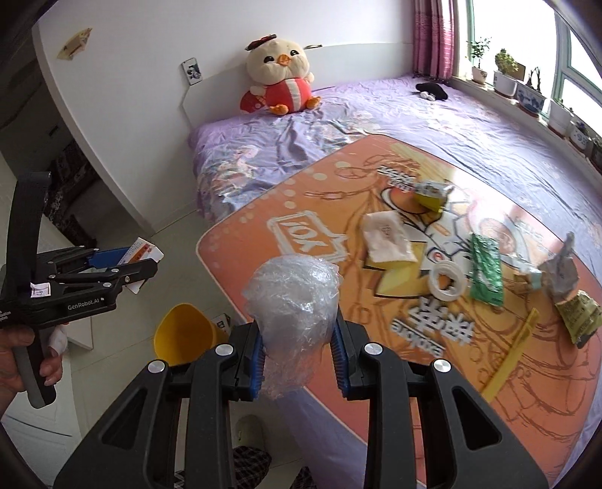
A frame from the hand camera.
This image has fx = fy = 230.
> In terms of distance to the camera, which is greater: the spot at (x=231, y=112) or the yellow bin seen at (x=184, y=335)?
I'd go with the spot at (x=231, y=112).
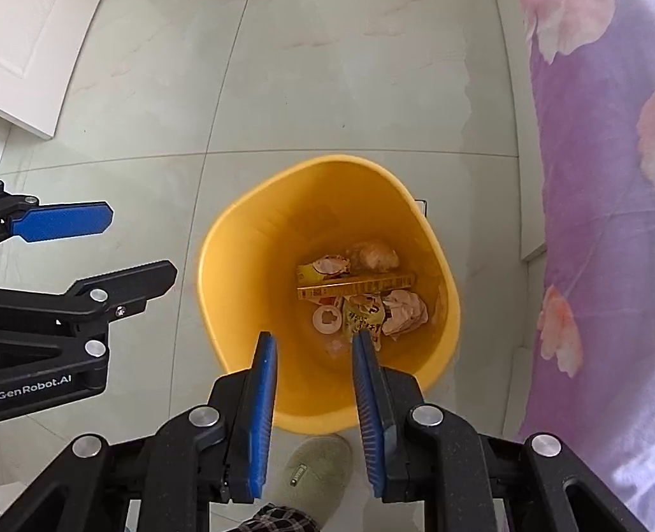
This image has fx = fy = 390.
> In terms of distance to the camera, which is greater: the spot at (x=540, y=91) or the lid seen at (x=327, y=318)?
I'd go with the lid seen at (x=327, y=318).
